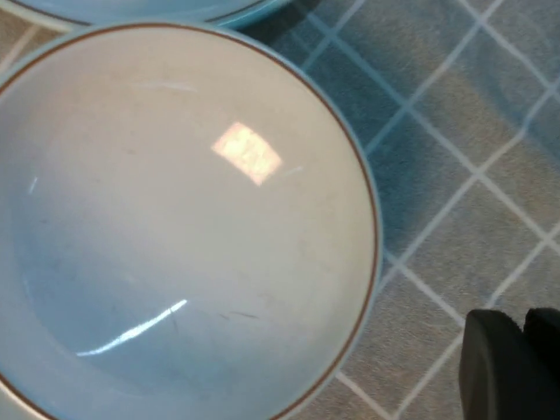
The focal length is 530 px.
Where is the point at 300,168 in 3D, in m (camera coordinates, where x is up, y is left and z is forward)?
(0.015, -0.008, 0.190)

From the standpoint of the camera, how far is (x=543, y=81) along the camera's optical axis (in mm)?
206

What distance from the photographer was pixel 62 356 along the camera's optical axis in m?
0.185

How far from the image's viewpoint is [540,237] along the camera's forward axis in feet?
0.685

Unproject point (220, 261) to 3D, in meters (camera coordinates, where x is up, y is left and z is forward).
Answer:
(-0.019, 0.023, 0.201)

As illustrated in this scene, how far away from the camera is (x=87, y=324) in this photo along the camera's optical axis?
0.192m

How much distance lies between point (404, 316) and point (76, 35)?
6.03 inches

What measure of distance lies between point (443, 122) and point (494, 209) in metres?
0.041

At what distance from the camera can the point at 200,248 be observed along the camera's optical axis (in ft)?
0.656

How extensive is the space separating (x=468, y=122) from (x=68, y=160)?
151mm

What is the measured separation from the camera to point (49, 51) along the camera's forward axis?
17.2 cm

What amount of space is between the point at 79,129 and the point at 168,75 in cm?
3.9

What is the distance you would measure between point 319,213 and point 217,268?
44 mm

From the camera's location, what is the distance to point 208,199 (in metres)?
0.199

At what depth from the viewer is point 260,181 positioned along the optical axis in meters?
0.197

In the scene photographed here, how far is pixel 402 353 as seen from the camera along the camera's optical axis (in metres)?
0.207

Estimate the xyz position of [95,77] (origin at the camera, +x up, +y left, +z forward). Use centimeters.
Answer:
(4.5, 6.2, 18.3)
